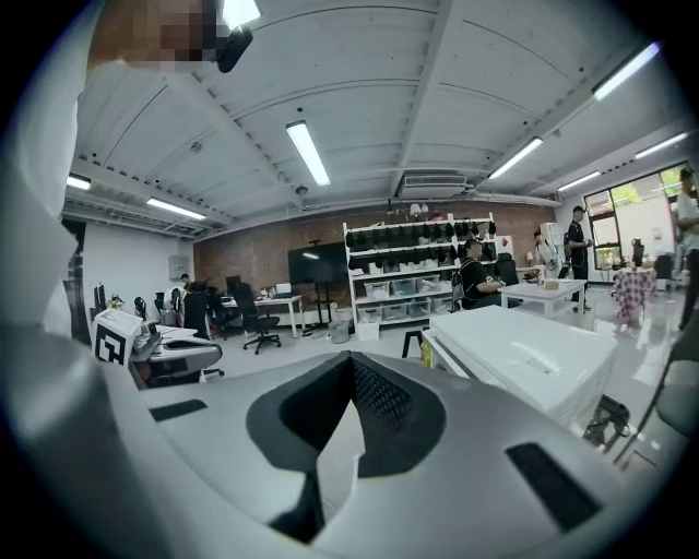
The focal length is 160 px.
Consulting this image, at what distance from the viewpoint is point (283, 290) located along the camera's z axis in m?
3.35

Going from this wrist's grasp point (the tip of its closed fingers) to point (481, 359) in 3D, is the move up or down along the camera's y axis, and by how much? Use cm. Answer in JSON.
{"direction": "down", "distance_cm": 10.3}

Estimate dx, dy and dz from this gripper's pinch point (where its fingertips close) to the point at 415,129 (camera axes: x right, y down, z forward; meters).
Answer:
(0.764, -1.774, 1.423)

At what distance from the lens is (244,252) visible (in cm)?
376.3

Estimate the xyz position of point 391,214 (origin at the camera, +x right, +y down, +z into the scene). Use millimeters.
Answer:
(748, -1117, 2997)

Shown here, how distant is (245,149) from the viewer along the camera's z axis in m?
1.53

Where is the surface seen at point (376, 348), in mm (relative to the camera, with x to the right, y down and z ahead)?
(347, 1092, 2240)

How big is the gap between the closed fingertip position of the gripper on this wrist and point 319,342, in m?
2.88

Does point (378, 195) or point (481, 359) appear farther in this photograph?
point (378, 195)

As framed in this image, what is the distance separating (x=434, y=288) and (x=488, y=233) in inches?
66.55

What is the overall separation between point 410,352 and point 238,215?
4883mm

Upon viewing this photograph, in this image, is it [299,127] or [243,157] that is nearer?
[299,127]

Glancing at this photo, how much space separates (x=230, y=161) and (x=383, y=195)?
301.1 centimetres

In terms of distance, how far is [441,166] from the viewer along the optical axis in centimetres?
232.7

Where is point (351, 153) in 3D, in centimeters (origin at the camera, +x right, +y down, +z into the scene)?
(-1.6, -185.4, 222.7)

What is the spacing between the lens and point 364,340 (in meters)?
2.58

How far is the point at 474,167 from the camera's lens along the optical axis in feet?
8.19

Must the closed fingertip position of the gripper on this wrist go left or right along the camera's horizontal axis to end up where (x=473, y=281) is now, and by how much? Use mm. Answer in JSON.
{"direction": "right", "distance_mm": 1518}

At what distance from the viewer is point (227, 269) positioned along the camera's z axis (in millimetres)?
3797

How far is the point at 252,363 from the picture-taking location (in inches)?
79.64

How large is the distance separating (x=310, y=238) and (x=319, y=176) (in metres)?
1.68

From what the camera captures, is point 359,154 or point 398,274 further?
point 398,274

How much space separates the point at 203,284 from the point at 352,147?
2789 millimetres

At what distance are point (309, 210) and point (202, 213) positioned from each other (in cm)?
233.1

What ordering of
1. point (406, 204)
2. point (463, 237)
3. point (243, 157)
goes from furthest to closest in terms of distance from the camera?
point (406, 204) > point (463, 237) > point (243, 157)

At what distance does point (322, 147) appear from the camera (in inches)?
79.84

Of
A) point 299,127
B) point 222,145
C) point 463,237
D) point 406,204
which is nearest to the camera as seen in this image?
point 299,127
